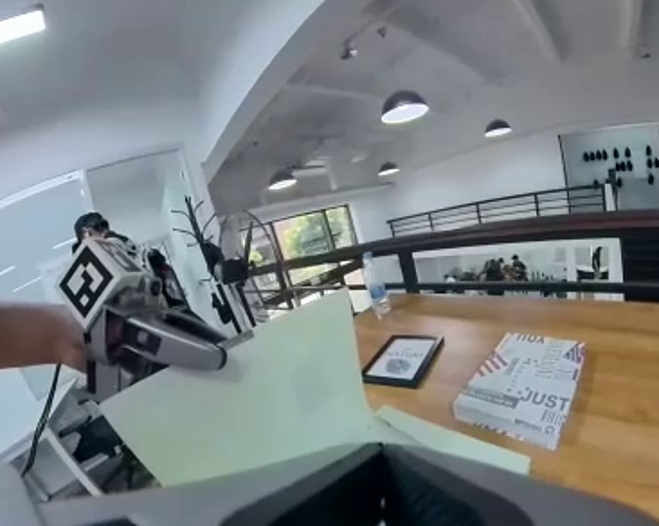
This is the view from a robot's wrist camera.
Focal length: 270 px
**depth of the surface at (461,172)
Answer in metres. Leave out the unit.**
6.092

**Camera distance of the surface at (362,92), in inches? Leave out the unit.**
179.9

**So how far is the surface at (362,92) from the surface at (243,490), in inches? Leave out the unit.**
216.0

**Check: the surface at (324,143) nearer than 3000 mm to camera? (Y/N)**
N

